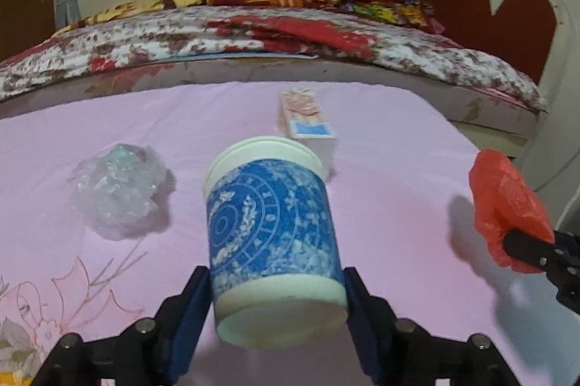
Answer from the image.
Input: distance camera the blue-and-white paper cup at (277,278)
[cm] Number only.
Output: 8.6
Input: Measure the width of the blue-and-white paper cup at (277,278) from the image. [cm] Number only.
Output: 5.0
